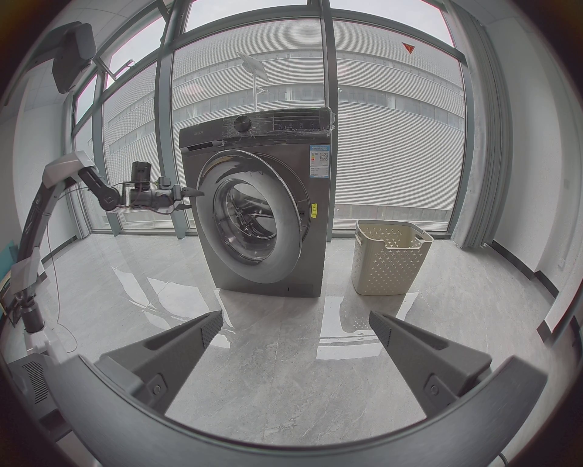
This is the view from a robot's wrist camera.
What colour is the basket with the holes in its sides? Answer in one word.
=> Beige
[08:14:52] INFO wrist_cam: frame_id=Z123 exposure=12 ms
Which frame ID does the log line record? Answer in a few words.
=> Frame ID Z123
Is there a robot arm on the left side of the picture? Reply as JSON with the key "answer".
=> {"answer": "yes"}
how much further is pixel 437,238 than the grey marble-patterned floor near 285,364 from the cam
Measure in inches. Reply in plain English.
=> Estimated 32.5 inches.
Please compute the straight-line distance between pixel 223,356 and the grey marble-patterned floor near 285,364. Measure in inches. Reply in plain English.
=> Close to 9.9 inches.
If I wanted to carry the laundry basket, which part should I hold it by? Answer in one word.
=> Rim
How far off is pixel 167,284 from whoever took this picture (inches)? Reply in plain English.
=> 32.9 inches or so.
